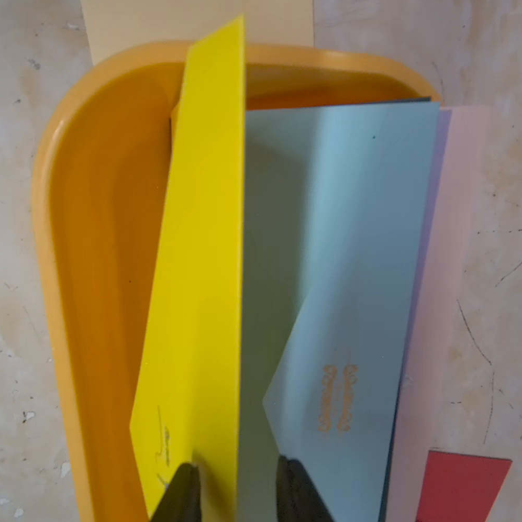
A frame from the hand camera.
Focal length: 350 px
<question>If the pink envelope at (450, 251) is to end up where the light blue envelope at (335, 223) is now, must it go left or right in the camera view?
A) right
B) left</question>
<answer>B) left</answer>
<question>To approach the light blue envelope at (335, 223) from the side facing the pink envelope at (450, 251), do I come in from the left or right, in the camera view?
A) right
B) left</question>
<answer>A) right</answer>
